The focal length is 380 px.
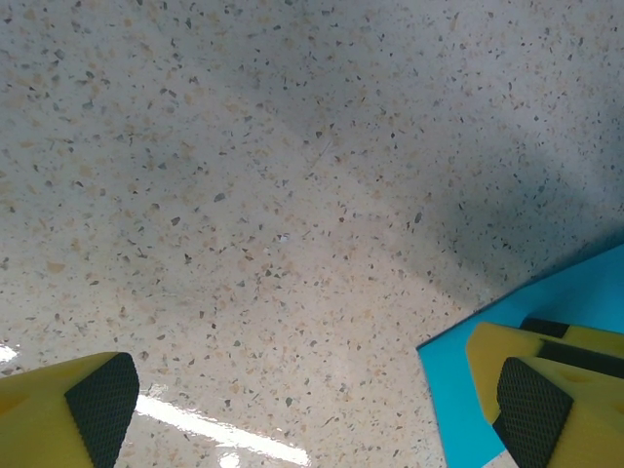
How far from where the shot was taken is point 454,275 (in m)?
0.20

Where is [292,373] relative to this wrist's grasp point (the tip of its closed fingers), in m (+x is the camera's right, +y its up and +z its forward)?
(-0.010, -0.029, 0.077)

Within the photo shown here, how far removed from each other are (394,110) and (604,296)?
0.643 feet

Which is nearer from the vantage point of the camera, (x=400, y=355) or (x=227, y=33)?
(x=227, y=33)

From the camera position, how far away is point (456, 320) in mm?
203

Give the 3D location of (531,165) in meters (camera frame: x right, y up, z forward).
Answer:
(0.121, 0.038, 0.208)

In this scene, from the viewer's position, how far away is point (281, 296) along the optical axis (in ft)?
0.54

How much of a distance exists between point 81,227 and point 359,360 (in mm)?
132

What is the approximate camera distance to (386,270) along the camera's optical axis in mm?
182

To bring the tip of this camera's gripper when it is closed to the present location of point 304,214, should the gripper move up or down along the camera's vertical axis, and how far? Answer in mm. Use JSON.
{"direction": "up", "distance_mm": 42}

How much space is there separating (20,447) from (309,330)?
4.72 inches

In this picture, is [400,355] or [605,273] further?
[605,273]

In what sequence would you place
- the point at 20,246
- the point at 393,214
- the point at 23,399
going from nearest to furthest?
the point at 23,399
the point at 20,246
the point at 393,214

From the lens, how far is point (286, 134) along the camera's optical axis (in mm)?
155

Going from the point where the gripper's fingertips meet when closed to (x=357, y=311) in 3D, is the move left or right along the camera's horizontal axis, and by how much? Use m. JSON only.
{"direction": "right", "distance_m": 0.020}

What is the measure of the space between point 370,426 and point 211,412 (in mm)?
82

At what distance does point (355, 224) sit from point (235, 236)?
5.4 centimetres

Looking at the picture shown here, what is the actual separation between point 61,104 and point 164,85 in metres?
0.03

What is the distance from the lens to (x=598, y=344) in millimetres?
193

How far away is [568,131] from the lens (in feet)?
0.71

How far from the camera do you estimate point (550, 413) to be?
7.4 centimetres

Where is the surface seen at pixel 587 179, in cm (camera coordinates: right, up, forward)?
(16.6, 3.2, 22.7)

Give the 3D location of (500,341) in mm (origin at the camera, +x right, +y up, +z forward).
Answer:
(72, -41, 144)

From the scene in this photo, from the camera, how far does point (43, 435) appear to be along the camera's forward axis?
0.06 m

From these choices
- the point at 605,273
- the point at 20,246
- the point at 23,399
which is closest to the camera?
the point at 23,399

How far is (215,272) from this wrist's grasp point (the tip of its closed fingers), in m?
0.07

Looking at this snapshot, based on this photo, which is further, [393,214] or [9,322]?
[393,214]
